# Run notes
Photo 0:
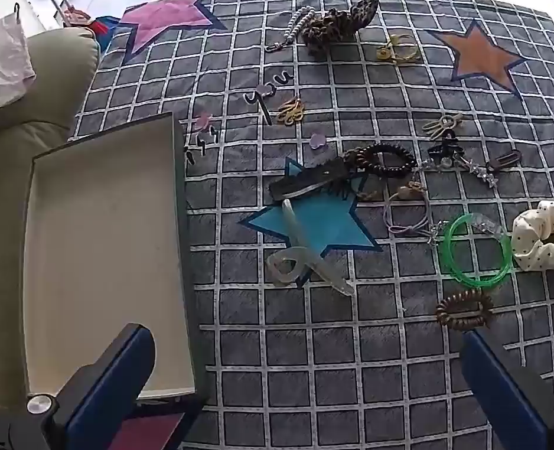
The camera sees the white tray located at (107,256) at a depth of 36.6 cm.
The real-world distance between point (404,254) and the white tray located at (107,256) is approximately 31.0 cm.
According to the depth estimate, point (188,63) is 45.3 cm from the camera.
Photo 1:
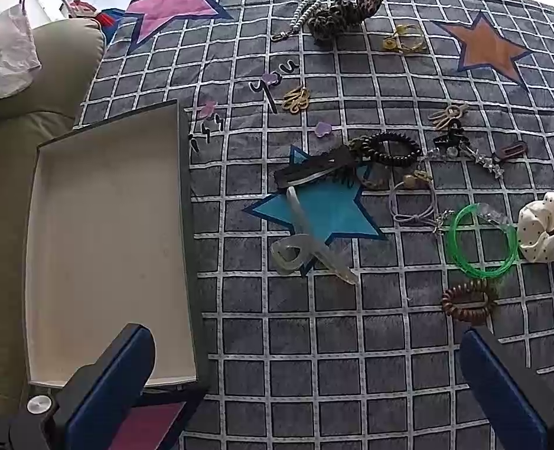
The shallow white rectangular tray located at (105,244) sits 36.7 cm from the camera.
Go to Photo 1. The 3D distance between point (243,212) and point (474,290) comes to 24.0 cm.
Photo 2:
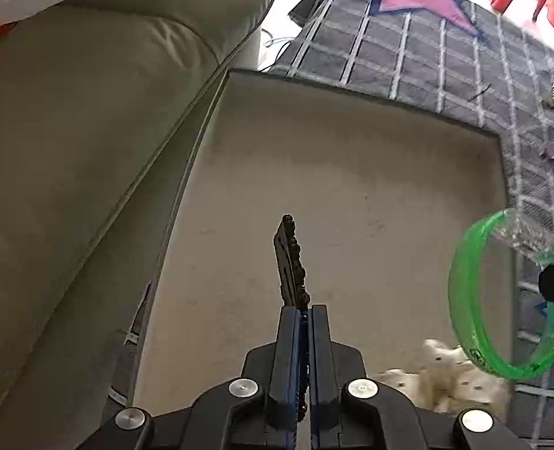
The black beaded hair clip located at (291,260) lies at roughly 14.4 cm from the camera.
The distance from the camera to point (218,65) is 46.6 cm.
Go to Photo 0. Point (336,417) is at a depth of 29.5 cm.
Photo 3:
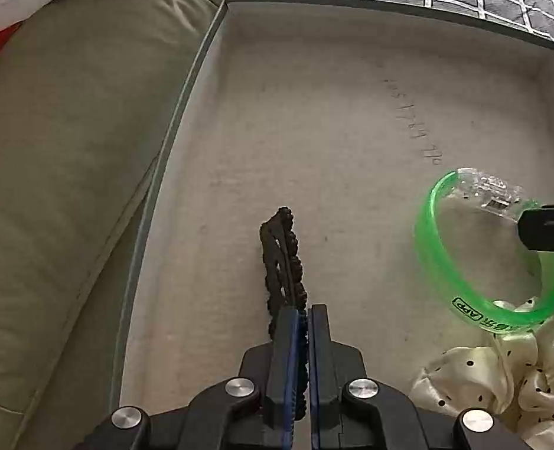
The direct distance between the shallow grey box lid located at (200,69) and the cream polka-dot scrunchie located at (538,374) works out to 20.7 cm.
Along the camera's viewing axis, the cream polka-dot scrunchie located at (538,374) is 10.3 cm out.
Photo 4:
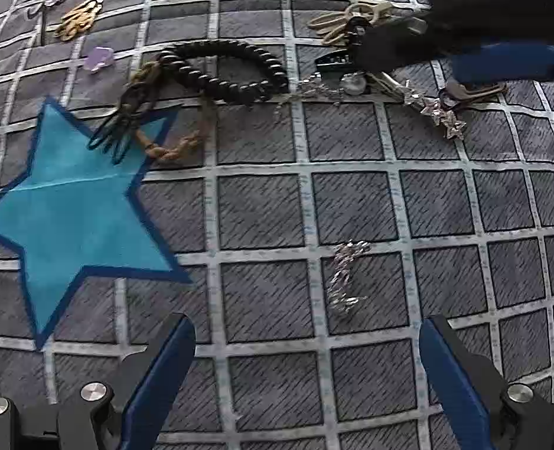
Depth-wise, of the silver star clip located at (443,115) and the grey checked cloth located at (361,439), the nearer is the grey checked cloth.
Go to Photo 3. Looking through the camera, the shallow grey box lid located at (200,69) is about 17.4 cm away.
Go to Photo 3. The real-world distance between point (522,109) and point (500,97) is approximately 1.6 cm.
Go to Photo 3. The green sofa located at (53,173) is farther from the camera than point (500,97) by 14.4 cm.
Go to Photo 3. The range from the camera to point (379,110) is 18.0 cm.
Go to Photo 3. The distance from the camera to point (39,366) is 31.6 cm.
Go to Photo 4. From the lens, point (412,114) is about 17.7 cm away.
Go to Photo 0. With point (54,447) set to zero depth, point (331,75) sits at 35.9 cm.
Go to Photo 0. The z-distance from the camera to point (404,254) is 33.8 cm.
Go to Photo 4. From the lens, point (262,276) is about 15.4 cm away.
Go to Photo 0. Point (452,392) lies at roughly 28.9 cm from the camera.
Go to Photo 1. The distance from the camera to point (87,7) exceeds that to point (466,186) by 77.8 cm.
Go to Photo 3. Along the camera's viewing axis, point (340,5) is 17.9 cm out.
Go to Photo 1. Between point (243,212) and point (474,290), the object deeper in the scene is point (243,212).
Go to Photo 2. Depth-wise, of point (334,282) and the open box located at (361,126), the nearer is point (334,282).
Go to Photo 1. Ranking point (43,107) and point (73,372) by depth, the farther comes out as point (43,107).
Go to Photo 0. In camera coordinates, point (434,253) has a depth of 33.6 cm.
